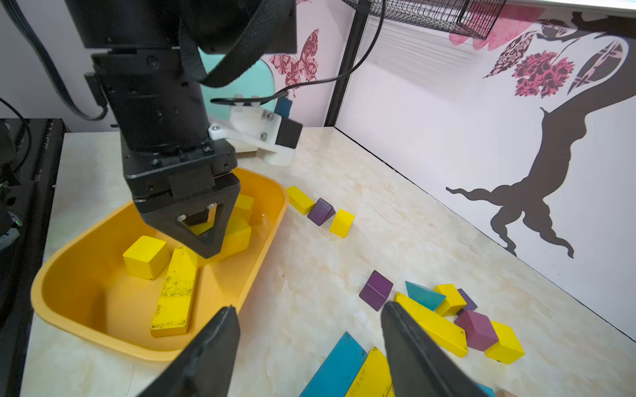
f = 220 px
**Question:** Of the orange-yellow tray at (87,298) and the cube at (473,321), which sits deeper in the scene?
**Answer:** The cube.

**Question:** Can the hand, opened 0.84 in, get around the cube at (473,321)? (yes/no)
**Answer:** No.

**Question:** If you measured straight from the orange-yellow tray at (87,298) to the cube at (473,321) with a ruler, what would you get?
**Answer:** Around 0.434 m.

